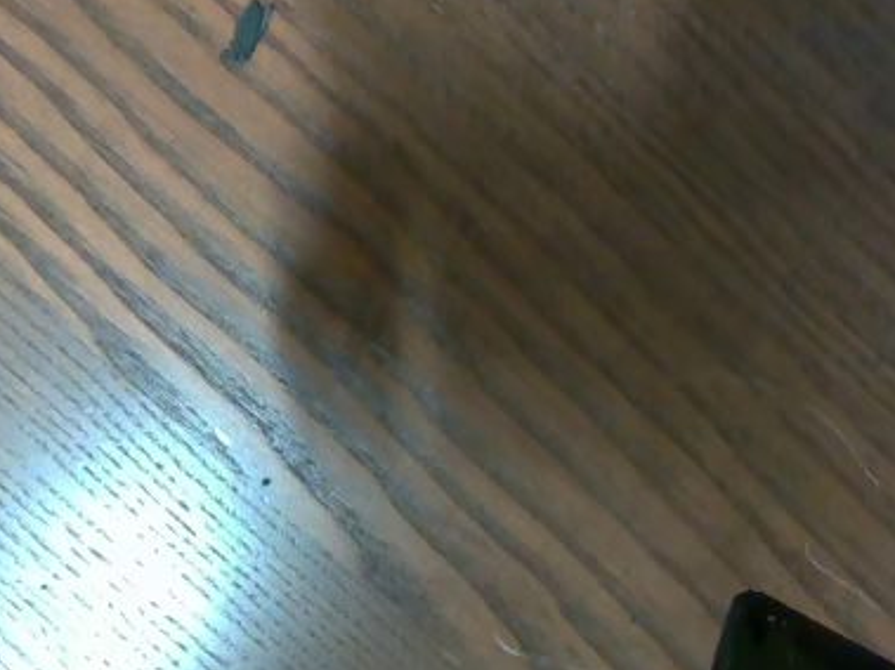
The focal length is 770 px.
How far apart are the fingertips and the small dark fleck at (251,29)? I estimate 12.7 centimeters.
